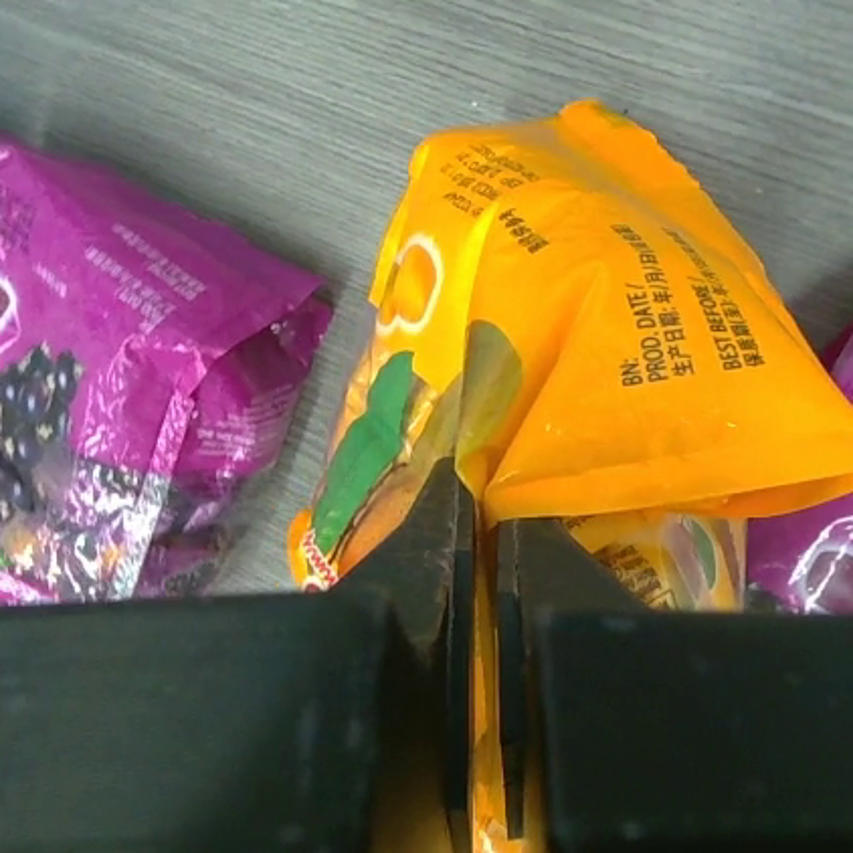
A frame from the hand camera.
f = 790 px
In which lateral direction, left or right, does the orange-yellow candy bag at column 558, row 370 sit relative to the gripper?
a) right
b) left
a
